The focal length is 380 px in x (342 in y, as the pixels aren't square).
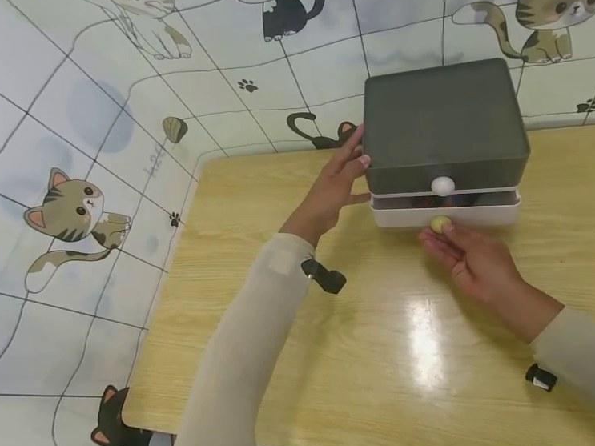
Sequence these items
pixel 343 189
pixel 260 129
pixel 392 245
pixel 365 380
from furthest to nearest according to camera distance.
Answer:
pixel 260 129 > pixel 392 245 > pixel 365 380 > pixel 343 189

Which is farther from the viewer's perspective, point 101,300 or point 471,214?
point 101,300

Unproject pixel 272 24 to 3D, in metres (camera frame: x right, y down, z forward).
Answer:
(-0.037, -0.320, 0.535)

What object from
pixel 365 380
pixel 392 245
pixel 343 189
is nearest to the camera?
pixel 343 189

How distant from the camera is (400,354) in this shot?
0.575m

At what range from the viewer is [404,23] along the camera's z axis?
531 millimetres

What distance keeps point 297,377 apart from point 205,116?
55.1 centimetres

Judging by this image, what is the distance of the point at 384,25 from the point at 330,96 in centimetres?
15.7

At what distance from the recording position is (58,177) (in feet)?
1.737

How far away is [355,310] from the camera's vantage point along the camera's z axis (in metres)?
0.614

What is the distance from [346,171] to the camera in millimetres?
484

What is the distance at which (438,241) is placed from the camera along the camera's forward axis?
53.5 cm

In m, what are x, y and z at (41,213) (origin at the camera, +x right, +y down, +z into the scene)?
(-0.340, -0.014, 0.511)

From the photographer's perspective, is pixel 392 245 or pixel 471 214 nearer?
pixel 471 214

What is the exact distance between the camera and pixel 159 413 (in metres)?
0.638

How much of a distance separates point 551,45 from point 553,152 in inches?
8.16

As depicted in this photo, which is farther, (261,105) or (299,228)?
(261,105)

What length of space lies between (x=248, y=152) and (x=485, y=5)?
534 mm

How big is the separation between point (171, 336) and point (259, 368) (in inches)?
13.23

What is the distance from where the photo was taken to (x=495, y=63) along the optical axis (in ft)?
1.686

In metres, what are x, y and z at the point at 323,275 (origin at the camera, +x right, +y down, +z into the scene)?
(0.034, 0.073, 0.489)

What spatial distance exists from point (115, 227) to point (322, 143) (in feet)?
1.442

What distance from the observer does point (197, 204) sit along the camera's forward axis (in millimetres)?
817
